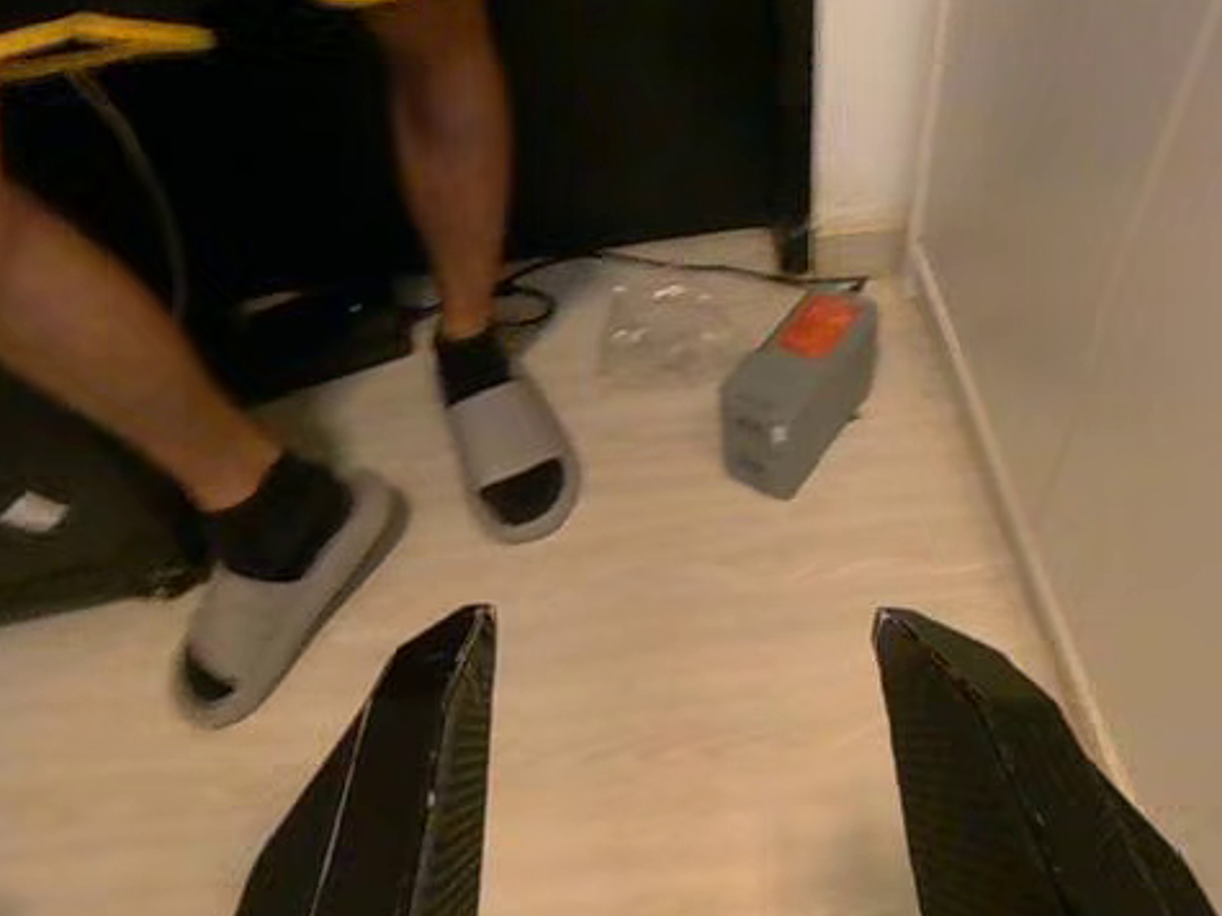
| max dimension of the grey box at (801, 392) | 20.2 cm. |
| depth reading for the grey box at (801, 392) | 90.2 cm. |
